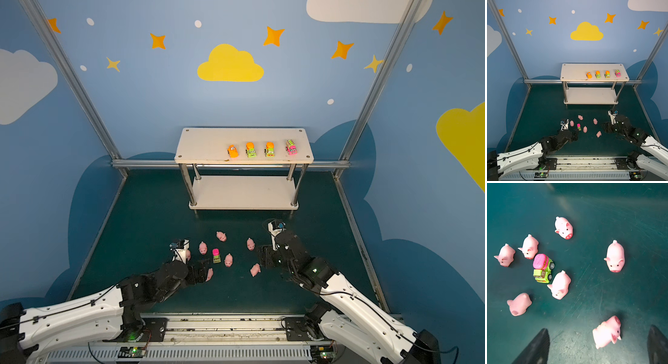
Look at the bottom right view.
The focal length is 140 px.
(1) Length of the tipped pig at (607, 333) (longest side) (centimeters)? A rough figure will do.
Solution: 4
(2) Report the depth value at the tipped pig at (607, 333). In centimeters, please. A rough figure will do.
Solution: 20
